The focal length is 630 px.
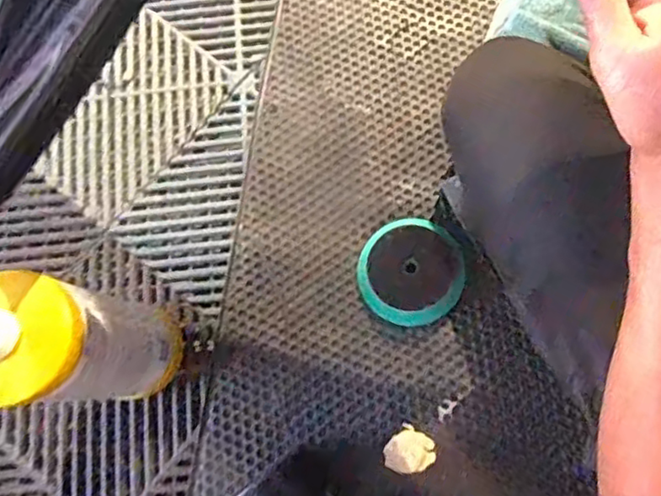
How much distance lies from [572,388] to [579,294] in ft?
0.269

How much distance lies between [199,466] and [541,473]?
0.297 meters

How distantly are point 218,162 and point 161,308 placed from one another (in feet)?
0.499

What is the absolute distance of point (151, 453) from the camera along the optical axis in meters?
0.593

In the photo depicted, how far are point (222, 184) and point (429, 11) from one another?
276 millimetres

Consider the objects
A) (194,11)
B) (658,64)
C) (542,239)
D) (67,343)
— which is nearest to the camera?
(658,64)

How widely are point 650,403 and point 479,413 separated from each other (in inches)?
9.41

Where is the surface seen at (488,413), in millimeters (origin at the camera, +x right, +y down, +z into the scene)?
(141, 145, 555)

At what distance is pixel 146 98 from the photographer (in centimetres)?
66.1

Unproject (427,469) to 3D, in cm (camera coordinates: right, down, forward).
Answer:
(8.6, 19.1, 55.4)

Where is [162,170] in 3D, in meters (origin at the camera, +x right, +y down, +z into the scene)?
(-0.165, -0.079, 0.651)

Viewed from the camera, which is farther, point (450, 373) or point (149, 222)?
point (149, 222)

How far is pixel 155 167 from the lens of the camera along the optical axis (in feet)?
2.139

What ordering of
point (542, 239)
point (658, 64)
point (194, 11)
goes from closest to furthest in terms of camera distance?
point (658, 64) < point (542, 239) < point (194, 11)

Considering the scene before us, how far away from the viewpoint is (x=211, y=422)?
58.6 centimetres

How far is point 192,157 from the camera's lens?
2.130 feet

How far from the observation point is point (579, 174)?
20.35 inches

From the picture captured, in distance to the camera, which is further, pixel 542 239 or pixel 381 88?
pixel 381 88

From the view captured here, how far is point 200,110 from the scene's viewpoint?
65.5cm

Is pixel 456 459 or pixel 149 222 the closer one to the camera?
pixel 456 459

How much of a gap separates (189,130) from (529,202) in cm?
34.4

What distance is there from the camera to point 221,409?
0.588m

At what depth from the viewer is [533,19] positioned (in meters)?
0.573
